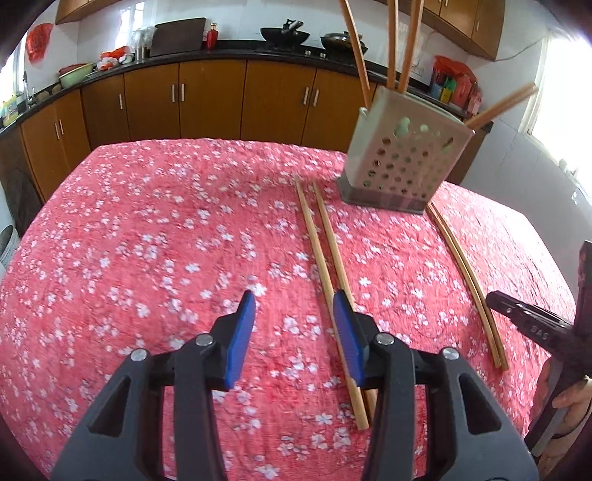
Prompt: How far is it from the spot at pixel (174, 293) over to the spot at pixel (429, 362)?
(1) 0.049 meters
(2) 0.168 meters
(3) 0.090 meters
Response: 2

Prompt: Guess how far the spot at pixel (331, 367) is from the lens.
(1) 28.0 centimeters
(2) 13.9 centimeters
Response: 2

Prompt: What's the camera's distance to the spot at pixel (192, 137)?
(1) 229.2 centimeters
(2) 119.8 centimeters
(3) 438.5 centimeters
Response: 2

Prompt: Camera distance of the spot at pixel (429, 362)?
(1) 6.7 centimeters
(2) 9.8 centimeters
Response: 1

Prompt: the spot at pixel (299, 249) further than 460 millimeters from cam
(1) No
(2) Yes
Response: 1

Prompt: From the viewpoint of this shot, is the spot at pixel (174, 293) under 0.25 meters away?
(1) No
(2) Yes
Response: 2

